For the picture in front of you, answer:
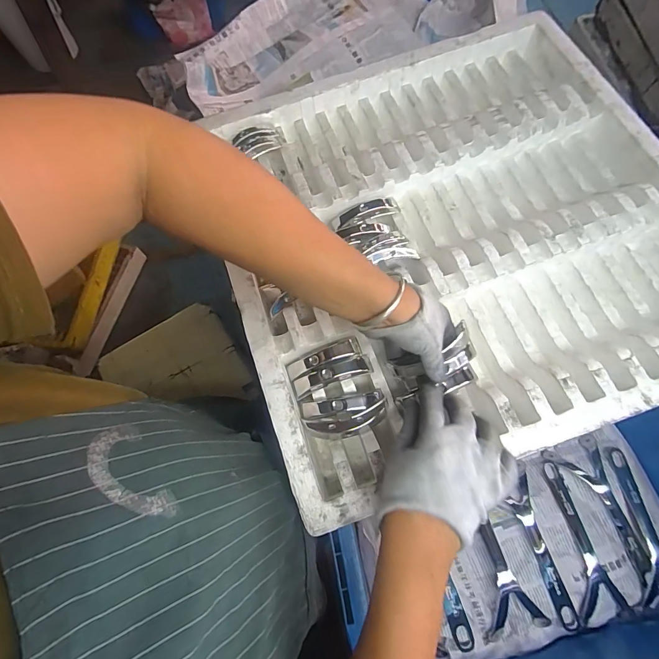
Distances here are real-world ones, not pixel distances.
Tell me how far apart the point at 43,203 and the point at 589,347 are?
48.9 cm

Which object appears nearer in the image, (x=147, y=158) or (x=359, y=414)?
(x=147, y=158)

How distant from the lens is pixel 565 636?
0.522m

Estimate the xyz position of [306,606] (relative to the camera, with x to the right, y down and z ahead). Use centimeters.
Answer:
(-2.1, 25.2, 34.5)

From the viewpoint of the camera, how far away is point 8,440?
17.6 centimetres

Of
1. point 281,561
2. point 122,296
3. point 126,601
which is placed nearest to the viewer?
point 126,601

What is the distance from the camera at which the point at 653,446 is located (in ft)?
1.795

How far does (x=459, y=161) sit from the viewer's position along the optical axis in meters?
0.492

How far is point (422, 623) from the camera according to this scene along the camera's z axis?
25.9 centimetres

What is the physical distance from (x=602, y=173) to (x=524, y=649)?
0.638m

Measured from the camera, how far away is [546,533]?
1.829 feet

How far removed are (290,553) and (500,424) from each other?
231 mm

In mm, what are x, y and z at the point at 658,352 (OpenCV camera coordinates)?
(331, 23, 382)

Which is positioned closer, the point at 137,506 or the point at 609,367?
the point at 137,506

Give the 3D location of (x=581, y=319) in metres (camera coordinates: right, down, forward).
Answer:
(0.285, -0.012, 0.429)

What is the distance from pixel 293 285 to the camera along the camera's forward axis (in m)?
0.305

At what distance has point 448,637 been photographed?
516 mm

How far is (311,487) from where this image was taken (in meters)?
0.368

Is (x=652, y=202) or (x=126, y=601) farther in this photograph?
(x=652, y=202)

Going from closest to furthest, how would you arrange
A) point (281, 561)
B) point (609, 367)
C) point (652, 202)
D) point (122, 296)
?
point (281, 561), point (609, 367), point (652, 202), point (122, 296)

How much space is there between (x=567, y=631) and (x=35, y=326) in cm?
70.3

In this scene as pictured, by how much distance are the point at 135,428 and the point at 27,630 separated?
10.4 cm

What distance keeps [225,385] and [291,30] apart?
696 mm
